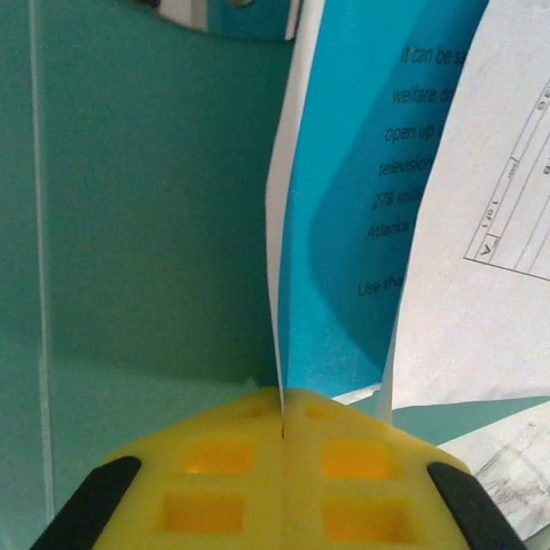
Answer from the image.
Could you work out how far sideways the hand must move to line up with the drawing sheet @ [525, 298] in centimeters? Tell me briefly.
Answer: Just about 7.4 centimeters right.
How far must the jaws travel forward to reach the level of the drawing sheet @ [525, 298] in centimeters? Answer in a sentence.
Answer: I'd say 4.9 centimeters.
